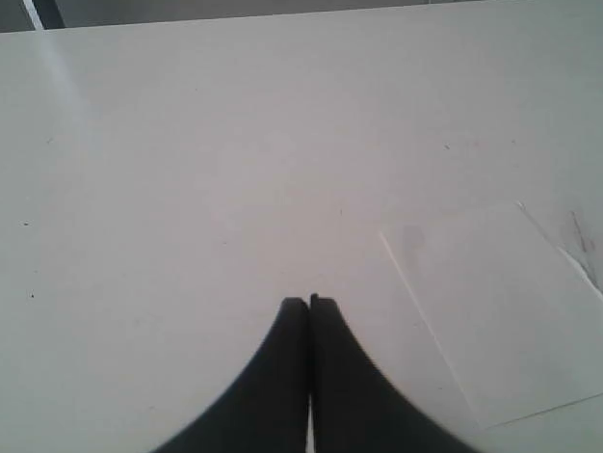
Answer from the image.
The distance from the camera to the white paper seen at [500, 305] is 28.0 centimeters.
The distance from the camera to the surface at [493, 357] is 25.6 centimeters.
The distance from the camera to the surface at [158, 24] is 65.3 centimeters.
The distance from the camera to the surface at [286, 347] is 9.2 centimeters.
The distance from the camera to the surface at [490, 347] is 26.0 centimeters.
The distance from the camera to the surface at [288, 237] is 32.8 centimeters.
